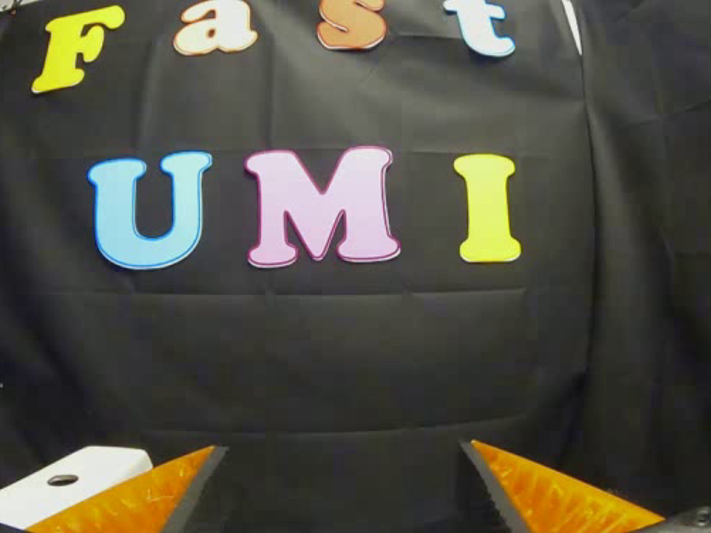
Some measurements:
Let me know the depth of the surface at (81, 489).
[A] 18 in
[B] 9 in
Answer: A
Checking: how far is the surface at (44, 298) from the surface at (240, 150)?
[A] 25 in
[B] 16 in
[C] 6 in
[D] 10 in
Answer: A
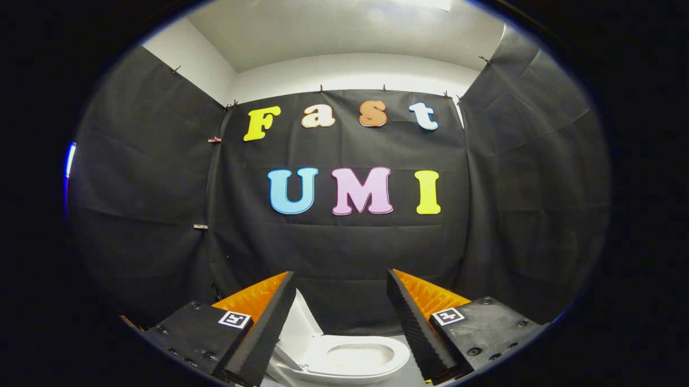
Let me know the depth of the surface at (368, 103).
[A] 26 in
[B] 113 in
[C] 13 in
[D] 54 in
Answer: D
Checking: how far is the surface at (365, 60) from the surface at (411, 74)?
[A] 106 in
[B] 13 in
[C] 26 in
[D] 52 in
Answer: C
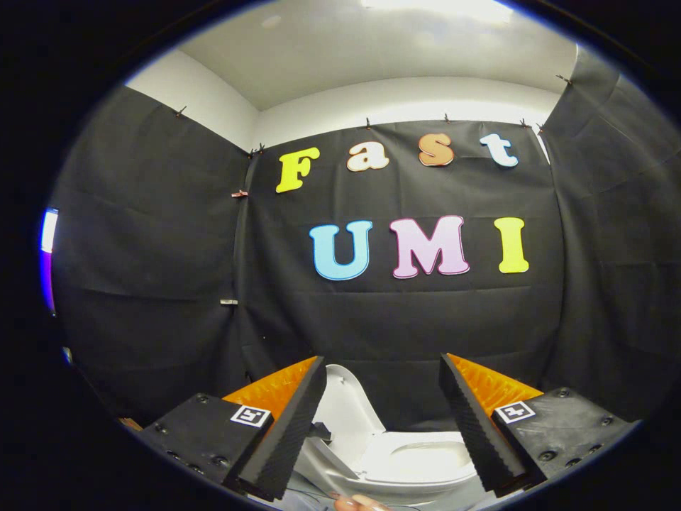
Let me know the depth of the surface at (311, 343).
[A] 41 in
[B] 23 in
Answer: A
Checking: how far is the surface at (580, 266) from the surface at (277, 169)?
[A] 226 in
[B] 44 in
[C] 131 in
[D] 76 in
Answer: D
